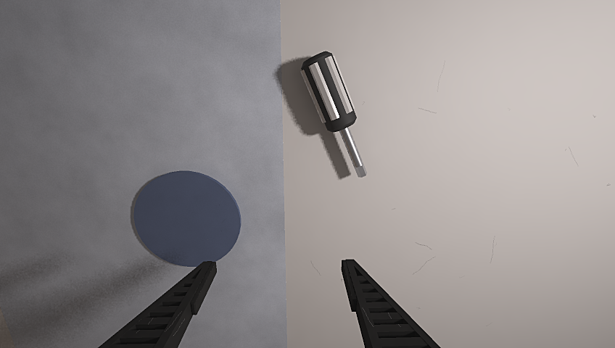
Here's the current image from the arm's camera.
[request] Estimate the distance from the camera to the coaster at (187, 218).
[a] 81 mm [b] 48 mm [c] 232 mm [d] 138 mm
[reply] [c]
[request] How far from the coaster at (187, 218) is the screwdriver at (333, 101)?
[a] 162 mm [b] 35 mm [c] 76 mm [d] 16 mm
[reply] [a]
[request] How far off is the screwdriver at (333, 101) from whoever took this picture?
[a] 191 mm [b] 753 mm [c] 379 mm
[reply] [a]
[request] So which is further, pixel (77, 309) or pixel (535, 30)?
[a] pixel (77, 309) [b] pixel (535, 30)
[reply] [a]
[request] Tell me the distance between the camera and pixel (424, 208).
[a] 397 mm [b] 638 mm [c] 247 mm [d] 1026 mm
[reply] [c]
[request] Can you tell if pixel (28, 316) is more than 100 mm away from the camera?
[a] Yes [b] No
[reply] [a]
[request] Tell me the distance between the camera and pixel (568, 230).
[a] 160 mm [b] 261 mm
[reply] [b]
